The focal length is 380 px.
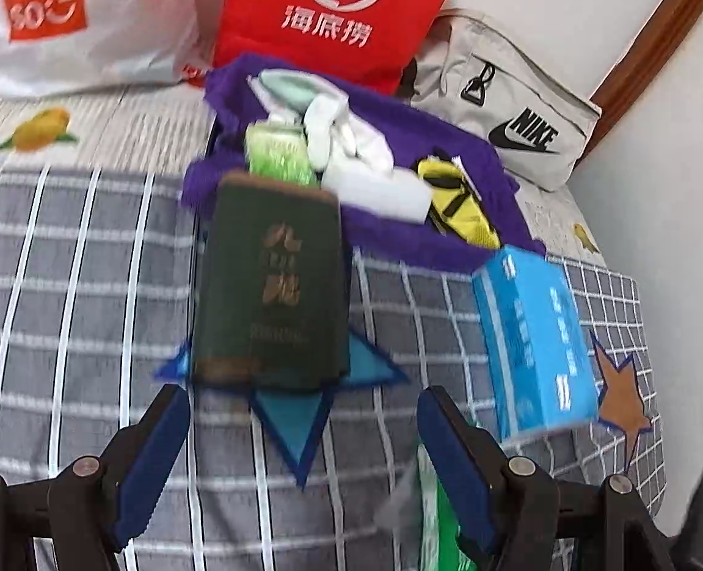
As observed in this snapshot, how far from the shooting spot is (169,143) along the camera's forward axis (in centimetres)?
28.4

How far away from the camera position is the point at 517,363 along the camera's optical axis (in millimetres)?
273

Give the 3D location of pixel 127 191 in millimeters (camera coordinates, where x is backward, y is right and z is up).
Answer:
(-227, -158, 69)

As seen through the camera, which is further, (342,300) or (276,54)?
(276,54)

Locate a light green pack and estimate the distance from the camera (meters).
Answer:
[276, 150], 0.278 meters

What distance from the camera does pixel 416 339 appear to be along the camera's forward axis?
0.283 m

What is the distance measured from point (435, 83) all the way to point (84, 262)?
1.479 ft

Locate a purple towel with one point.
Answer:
(432,236)

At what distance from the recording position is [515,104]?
427 millimetres

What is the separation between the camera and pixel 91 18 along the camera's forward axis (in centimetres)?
19.1

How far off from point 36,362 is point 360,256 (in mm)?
246

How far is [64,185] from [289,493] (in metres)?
0.258

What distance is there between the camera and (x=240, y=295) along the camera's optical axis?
0.176 metres

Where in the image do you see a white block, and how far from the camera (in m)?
[377,193], 0.279 m

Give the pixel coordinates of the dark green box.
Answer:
(273,290)

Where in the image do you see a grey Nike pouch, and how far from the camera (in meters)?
[512,107], 0.429 meters

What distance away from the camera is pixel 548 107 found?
44.5cm

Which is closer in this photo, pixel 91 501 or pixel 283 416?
pixel 91 501

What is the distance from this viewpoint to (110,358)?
0.605 ft

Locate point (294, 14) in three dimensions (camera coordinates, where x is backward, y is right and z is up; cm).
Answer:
(-31.7, -5.0, 28.7)

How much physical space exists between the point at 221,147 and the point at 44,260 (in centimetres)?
15.5

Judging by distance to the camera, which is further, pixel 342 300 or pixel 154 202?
pixel 154 202
